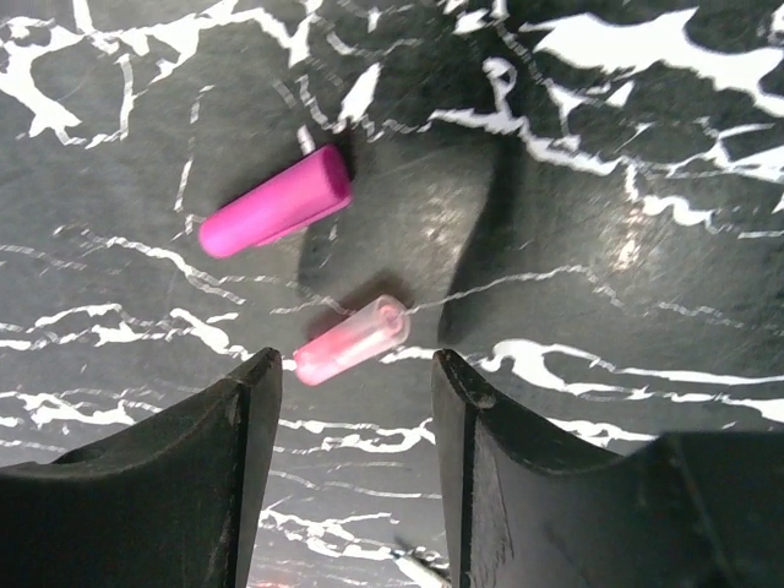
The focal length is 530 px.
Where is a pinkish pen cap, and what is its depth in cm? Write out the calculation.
Location: (306, 192)
Edges: (262, 184), (289, 232)
Size in the image = sqrt((289 - 262)**2 + (232 - 184)**2) = 55 px
True size ~ 1.2 cm
Distance from the camera = focal length * true size / size in the image = 530 * 1.2 / 55 = 11.6 cm
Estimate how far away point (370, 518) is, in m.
0.265
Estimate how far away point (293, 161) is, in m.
0.118
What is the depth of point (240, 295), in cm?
15.7
